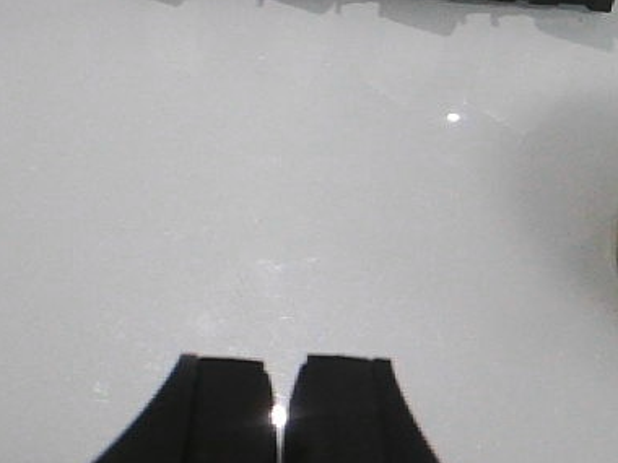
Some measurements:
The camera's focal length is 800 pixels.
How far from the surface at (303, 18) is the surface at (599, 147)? Estimated: 241 mm.
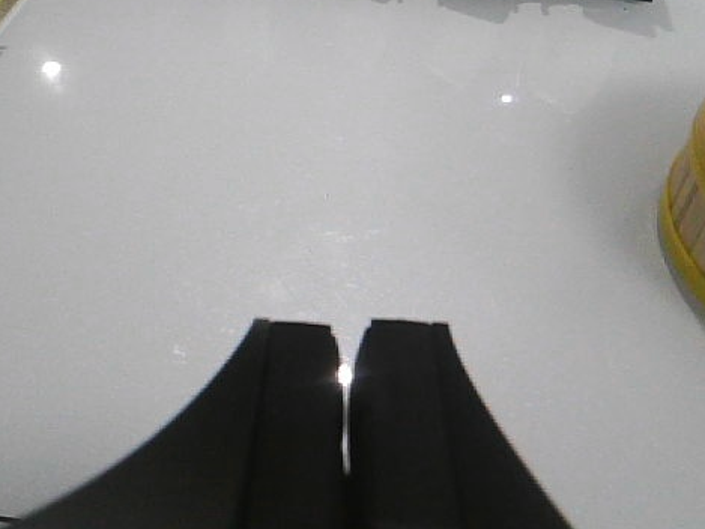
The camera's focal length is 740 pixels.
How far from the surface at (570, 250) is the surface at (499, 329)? Estimated: 76 mm.
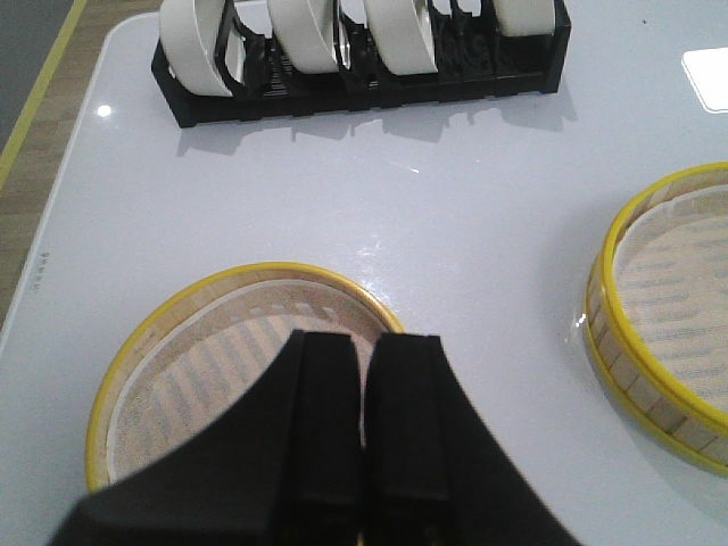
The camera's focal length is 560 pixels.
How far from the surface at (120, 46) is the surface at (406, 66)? Estimated: 376 mm.
